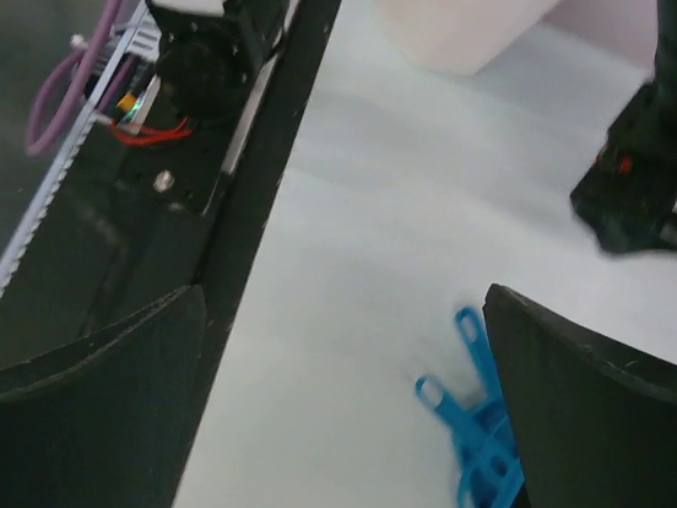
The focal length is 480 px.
Compute the depth of the spot at pixel column 27, row 471 in camera coordinates. I need it in millimetres. A rough figure will do. Answer in a sentence. Answer: In camera coordinates, the spot at pixel column 27, row 471 has a depth of 69 mm.
is the spot at pixel column 238, row 502 closer than 200 mm to the camera
Yes or no? Answer: no
Tell me which of the spot at pixel column 656, row 118 and the spot at pixel column 541, row 340 is more distant from the lens. Answer in a sentence. Answer: Between the spot at pixel column 541, row 340 and the spot at pixel column 656, row 118, the one that lies farther from the camera is the spot at pixel column 656, row 118.
Tell me whether the spot at pixel column 503, row 246 is closer to the camera than the spot at pixel column 47, row 220. Yes or no? Answer: no
Give me the range from the camera to the spot at pixel column 551, row 438. I need it in millimetres. A rough figure will do. Answer in a sentence. Answer: Looking through the camera, the spot at pixel column 551, row 438 is about 102 mm away.
How far does the spot at pixel column 47, row 220 sit from the spot at pixel column 503, row 246 (millimetres)? A rough figure will do. Answer in a sentence. Answer: Measured in 3D, the distance from the spot at pixel column 503, row 246 to the spot at pixel column 47, row 220 is 384 mm.
